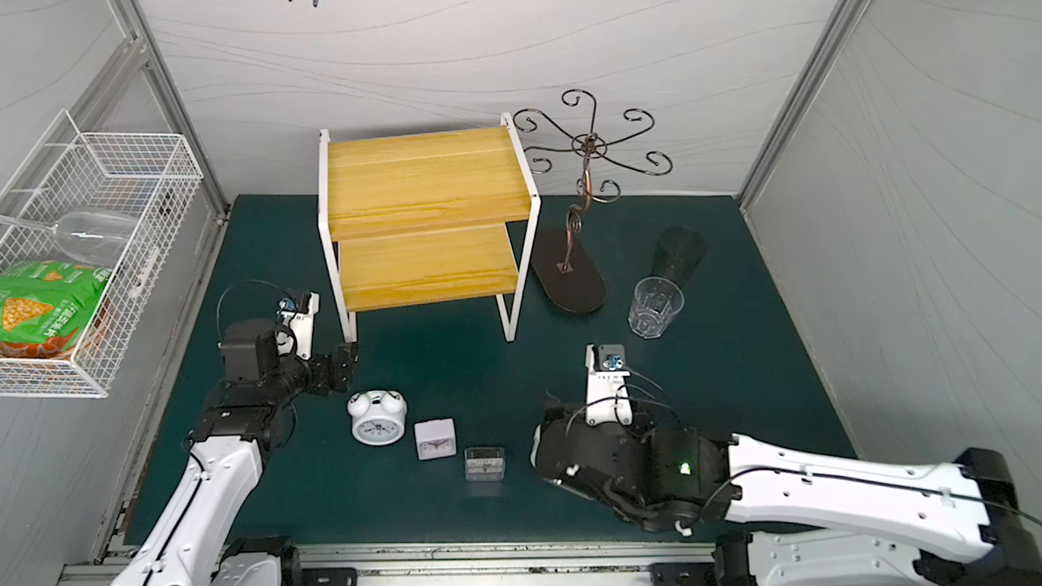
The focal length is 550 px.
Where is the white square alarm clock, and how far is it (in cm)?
(436, 438), 84.0 cm
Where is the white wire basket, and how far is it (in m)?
(54, 284), 0.592 m
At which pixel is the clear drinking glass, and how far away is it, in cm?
(657, 299), 102.0 cm
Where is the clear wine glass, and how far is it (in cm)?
(97, 237), 65.9 cm
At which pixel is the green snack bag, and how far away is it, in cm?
(26, 301), 55.4 cm
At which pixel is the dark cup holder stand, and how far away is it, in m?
(574, 271), 1.096 m
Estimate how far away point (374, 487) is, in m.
0.857
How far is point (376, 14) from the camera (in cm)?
93.6
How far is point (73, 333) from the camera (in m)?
0.553
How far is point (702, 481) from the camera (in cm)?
47.7
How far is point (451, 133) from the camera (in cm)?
86.2
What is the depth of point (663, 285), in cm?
100.0
